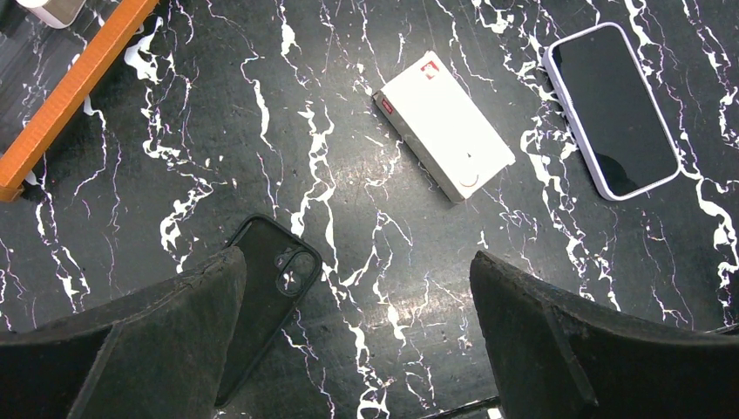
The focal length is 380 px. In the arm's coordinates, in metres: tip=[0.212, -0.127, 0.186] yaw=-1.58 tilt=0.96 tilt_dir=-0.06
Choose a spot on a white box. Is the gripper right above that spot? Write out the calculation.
White box: pixel (432, 113)
Going straight down, the gripper lands at: (345, 251)
Error right in the image ≈ 0.066 m
Error up in the image ≈ 0.109 m
Image right, in the arm's axes = (cos(yaw), sin(yaw)) = (cos(-1.58), sin(-1.58)) = (-0.009, -1.000)
Image up, in the arm's axes = (-sin(yaw), cos(yaw)) = (1.000, -0.009)
Move = error right × image right + error up × image up = 0.066 × (-0.009, -1.000) + 0.109 × (1.000, -0.009) = (0.108, -0.067) m
Target = tip + move = (0.212, -0.127) + (0.108, -0.067) = (0.320, -0.194) m
Length of the move = √(0.108² + (-0.067)²) = 0.127 m
Lined up (within 0.02 m)? 0.127 ≥ 0.02, so no
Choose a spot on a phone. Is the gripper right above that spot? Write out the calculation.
Phone: pixel (591, 65)
Going straight down, the gripper lands at: (345, 251)
Error right in the image ≈ 0.214 m
Error up in the image ≈ 0.164 m
Image right, in the arm's axes = (cos(yaw), sin(yaw)) = (cos(-1.58), sin(-1.58)) = (-0.009, -1.000)
Image up, in the arm's axes = (-sin(yaw), cos(yaw)) = (1.000, -0.009)
Move = error right × image right + error up × image up = 0.214 × (-0.009, -1.000) + 0.164 × (1.000, -0.009) = (0.162, -0.215) m
Target = tip + move = (0.212, -0.127) + (0.162, -0.215) = (0.374, -0.342) m
Length of the move = √(0.162² + (-0.215)²) = 0.269 m
Lined up (within 0.02 m)? 0.269 ≥ 0.02, so no
